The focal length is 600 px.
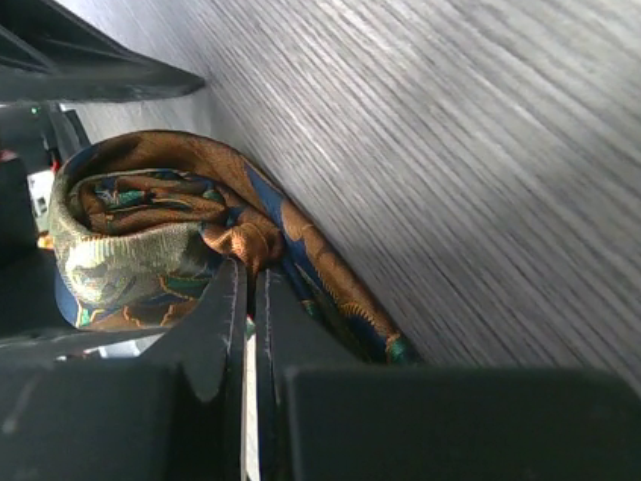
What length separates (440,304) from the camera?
10.3 cm

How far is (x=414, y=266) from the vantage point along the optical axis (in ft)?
0.347

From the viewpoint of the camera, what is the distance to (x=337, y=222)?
0.408 ft

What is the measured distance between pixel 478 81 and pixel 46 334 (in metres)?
0.154

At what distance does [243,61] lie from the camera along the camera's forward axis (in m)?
0.138

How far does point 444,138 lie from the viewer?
8.9 centimetres

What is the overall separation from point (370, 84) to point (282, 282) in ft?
0.157

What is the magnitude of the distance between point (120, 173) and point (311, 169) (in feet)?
0.194

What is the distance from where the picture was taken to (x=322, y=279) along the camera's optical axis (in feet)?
0.424

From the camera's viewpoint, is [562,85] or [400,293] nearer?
[562,85]

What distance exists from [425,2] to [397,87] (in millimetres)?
15

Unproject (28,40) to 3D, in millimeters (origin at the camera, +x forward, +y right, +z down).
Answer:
(166, -87, -60)

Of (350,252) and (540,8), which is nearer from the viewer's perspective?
(540,8)

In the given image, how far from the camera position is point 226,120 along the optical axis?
6.28 inches

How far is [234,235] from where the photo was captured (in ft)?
0.450

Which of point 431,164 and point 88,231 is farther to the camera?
point 88,231

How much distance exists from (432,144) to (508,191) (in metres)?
0.015

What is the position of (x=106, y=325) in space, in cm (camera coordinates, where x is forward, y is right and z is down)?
(14.8, -5.4, 2.2)

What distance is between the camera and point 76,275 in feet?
0.460

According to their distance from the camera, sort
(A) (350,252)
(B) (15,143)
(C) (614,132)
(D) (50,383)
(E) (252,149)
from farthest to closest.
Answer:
1. (B) (15,143)
2. (E) (252,149)
3. (A) (350,252)
4. (C) (614,132)
5. (D) (50,383)

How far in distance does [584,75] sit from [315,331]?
55 millimetres

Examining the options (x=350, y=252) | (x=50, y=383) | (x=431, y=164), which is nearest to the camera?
(x=50, y=383)

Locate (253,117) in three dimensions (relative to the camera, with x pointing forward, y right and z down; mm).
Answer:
(143, -16, -30)
